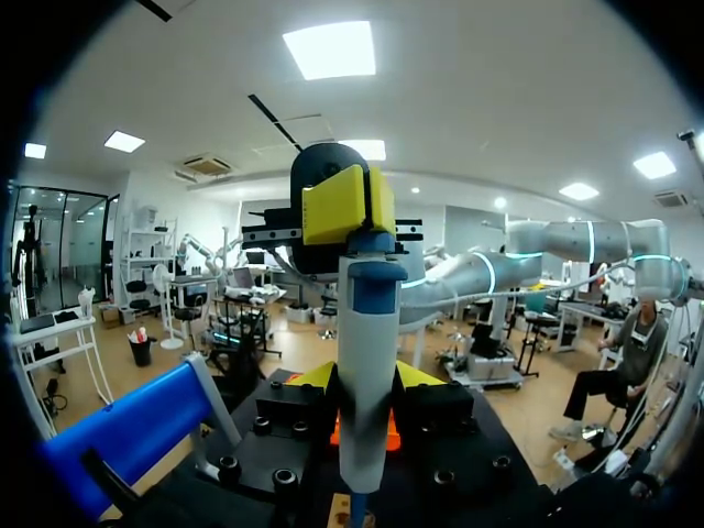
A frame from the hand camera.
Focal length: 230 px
Looking through the camera, pixel column 392, row 446 is about 0.39 metres away.
Looking through the camera, pixel column 245, row 207 is about 5.48 metres away.
Looking through the camera, pixel column 492, row 102 is about 1.41 metres away.
Looking through the camera, pixel column 259, row 279 is about 5.07 metres away.
Looking through the camera, pixel column 496, row 174 is about 2.99 metres away.
Looking through the camera, pixel column 506, row 353 is about 1.93 metres away.
